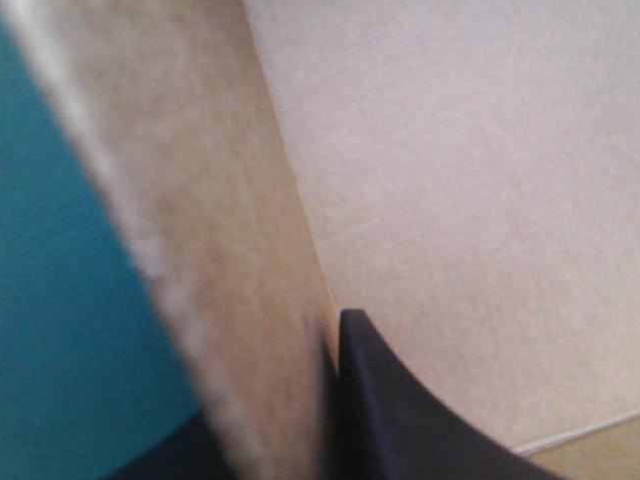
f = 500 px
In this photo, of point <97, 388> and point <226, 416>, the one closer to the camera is point <226, 416>.
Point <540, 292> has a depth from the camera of 16.3 centimetres.
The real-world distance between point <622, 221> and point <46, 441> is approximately 21.1 centimetres.
